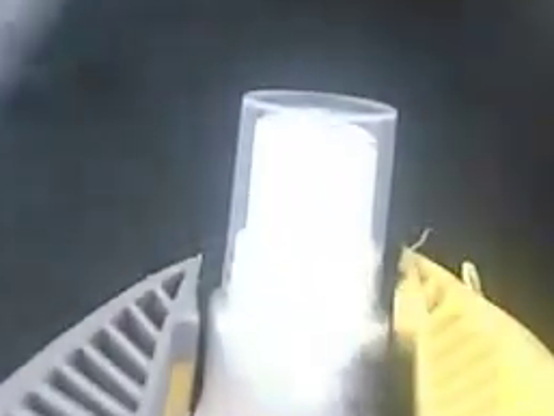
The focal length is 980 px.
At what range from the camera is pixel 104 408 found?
0.10 metres

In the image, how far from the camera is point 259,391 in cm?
12.0

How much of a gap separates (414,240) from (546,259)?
2.9cm

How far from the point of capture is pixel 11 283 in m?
0.21

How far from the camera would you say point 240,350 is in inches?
4.73

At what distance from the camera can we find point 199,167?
0.21 m

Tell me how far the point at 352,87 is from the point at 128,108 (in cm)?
4.7

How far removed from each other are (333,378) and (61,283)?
10.7cm

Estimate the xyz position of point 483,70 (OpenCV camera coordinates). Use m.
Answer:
(0.044, -0.029, 0.205)

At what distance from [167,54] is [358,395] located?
10.5 centimetres

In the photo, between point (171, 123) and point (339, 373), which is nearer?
point (339, 373)

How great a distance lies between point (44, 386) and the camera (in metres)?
0.10

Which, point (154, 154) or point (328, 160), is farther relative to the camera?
point (154, 154)

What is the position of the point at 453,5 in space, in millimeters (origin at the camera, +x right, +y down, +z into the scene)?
(37, -43, 202)

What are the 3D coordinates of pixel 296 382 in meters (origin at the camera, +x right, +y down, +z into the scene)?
(0.002, 0.021, 0.120)

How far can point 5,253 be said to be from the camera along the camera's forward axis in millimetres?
212

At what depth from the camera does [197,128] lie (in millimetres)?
207

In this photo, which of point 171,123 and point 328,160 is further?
point 171,123

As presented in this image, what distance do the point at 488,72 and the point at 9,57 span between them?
0.329ft

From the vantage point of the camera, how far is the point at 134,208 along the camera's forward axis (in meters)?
0.21

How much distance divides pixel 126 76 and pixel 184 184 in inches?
1.01
